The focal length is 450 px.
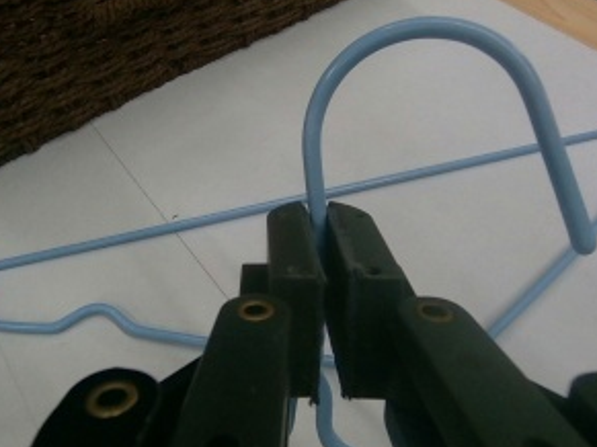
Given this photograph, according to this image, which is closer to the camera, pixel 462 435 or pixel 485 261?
pixel 462 435

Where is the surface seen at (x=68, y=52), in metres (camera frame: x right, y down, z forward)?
(-0.120, -0.089, 0.224)

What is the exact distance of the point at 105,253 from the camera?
213 millimetres

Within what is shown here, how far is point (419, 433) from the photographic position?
0.218ft

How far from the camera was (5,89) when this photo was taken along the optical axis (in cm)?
21.3

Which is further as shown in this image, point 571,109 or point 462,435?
point 571,109

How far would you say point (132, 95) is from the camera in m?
0.266

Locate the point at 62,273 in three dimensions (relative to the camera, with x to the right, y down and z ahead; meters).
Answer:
(-0.113, 0.024, 0.207)

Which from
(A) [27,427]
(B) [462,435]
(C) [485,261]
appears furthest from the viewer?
(C) [485,261]

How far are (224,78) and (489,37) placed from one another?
0.205 metres

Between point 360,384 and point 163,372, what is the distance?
0.131 meters

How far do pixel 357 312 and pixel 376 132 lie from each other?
20.3 centimetres

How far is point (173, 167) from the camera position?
243 mm

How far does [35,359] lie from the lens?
0.185 metres

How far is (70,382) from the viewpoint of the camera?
0.594 ft

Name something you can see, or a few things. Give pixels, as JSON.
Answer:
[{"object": "hanger hook", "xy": [440, 27]}]

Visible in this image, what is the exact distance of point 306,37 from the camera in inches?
12.13

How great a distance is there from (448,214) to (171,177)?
14.8 cm
